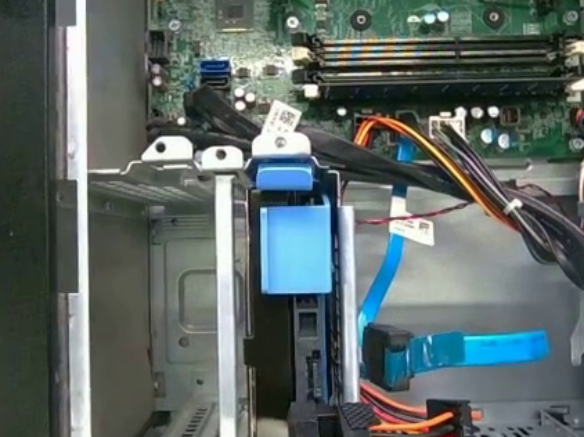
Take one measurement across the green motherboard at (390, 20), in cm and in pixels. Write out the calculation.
Real size ≈ 24.3 cm
Edge pixels: (150, 20), (581, 20)
Apparent size = 581 - 150 = 431 px
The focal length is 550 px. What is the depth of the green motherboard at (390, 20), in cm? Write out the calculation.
Distance = focal length × real size / apparent size = 550 × 24.3 / 431 = 31.0 cm
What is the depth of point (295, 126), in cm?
23.7
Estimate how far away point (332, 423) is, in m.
0.156
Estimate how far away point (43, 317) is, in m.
0.148
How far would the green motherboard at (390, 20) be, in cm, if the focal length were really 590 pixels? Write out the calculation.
Distance = focal length × real size / apparent size = 590 × 24.3 / 431 = 33.3 cm
